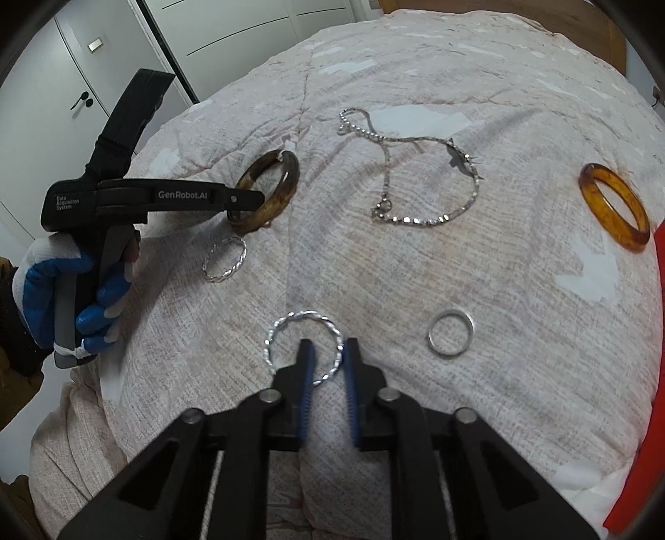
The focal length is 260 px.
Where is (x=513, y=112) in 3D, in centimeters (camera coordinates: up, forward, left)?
(15.4, 14.9, -16.9)

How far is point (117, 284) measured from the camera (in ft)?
0.436

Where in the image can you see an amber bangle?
(613, 205)

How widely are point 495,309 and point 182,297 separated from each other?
7.25 inches

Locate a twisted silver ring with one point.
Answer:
(287,327)

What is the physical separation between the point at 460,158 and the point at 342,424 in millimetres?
159

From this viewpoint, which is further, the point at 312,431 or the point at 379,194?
the point at 379,194

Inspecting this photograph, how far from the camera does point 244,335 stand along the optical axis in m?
0.124

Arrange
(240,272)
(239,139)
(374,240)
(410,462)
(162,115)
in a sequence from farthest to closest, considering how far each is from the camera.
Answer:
(162,115) > (239,139) > (240,272) > (374,240) > (410,462)

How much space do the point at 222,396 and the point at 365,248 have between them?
0.103 m

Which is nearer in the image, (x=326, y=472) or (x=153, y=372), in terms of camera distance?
(x=326, y=472)

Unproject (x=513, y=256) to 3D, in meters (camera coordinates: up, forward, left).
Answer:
(0.011, 0.098, -0.087)

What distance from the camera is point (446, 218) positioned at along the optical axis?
11.6 centimetres

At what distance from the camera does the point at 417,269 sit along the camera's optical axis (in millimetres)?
110

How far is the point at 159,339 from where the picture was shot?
0.143 meters

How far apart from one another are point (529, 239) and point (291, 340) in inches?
5.03

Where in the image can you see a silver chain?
(420,178)

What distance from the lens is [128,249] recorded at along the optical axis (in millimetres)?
138

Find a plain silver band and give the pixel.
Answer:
[450,339]

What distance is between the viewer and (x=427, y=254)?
111 mm

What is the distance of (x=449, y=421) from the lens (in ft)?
0.216
